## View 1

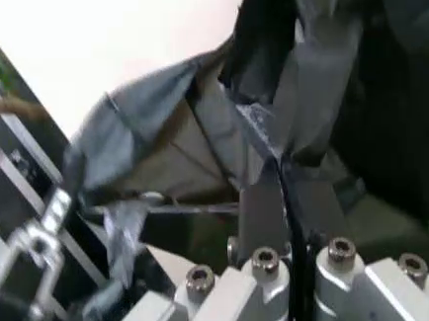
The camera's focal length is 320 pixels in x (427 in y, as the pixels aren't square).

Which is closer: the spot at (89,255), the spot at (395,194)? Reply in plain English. The spot at (395,194) is the nearer one.
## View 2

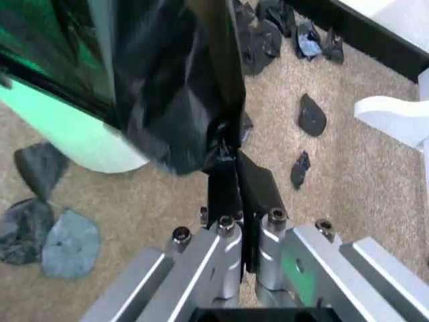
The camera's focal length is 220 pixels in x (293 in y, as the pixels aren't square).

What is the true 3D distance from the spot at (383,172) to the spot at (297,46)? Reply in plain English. About 245 mm.
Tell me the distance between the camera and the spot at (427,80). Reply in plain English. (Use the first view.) It's about 392 mm away.
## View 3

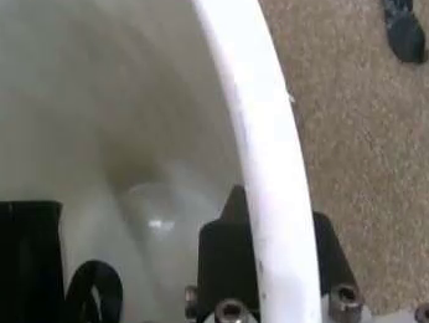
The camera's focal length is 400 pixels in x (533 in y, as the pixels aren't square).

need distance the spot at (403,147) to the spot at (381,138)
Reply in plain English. Just about 17 mm.
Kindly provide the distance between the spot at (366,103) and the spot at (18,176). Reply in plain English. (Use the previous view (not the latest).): I'd say 574 mm.
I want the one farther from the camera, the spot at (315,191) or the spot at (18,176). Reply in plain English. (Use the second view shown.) The spot at (315,191) is further.
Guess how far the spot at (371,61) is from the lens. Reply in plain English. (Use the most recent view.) 320 mm from the camera.
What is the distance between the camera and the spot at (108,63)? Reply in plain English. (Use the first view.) 631 mm.
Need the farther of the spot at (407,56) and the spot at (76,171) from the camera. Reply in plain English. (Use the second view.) The spot at (407,56).
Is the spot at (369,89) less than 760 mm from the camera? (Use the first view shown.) Yes
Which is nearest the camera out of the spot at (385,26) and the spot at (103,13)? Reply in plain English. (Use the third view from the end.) The spot at (385,26) sits closer.
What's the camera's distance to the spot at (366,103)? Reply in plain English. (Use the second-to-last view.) Approximately 410 mm.
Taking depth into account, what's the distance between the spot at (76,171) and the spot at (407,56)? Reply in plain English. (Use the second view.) The distance is about 646 mm.
